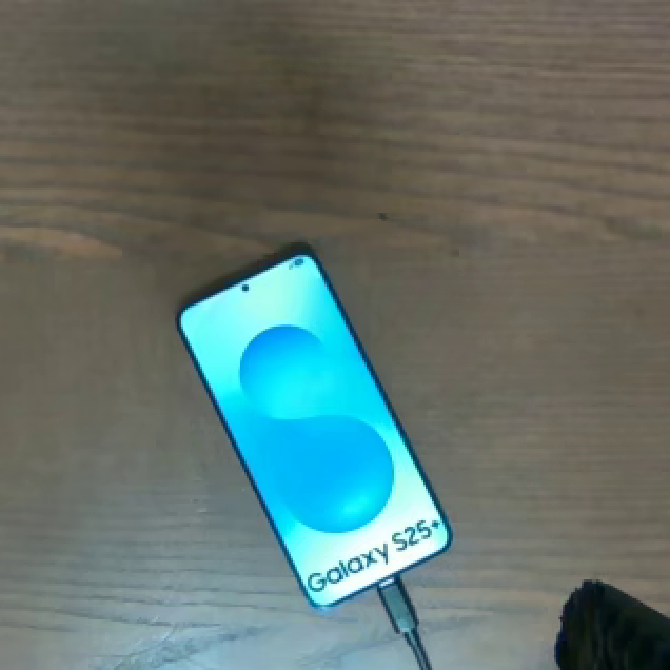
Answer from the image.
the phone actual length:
0.158 metres
